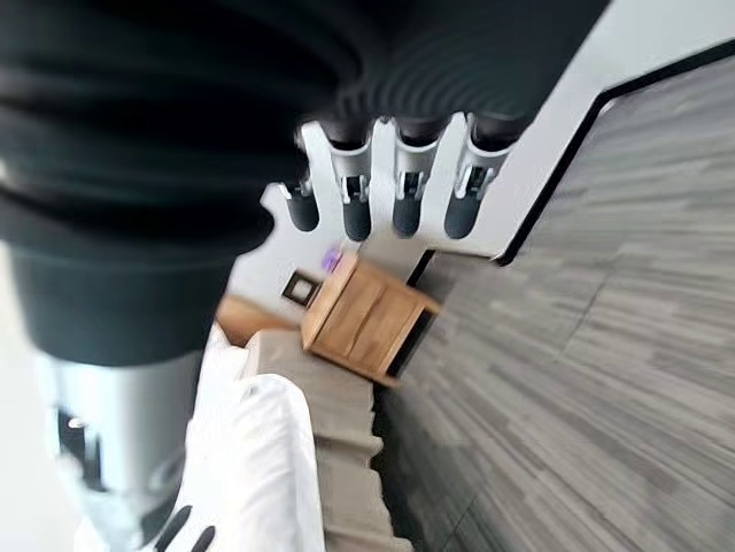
Would you say the spot at (216, 300) sits under 20 cm away from the camera? yes
Say which is nearer to the lens: the spot at (347, 415) or the spot at (725, 442). Answer in a sentence. In the depth comparison of the spot at (347, 415) and the spot at (725, 442), the closer one is the spot at (725, 442).
Checking: how far is the spot at (655, 104) from my camera right now? Answer in a sentence. The range from the camera to the spot at (655, 104) is 89.8 cm.
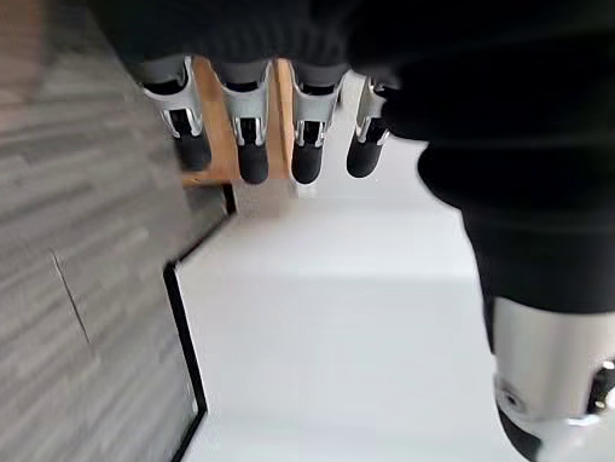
Would you say the spot at (555, 230) sits under 3.3 cm away from the camera? no
Checking: how far is the spot at (408, 450) from my camera right now? Answer in a sentence. The range from the camera to the spot at (408, 450) is 103.1 cm.
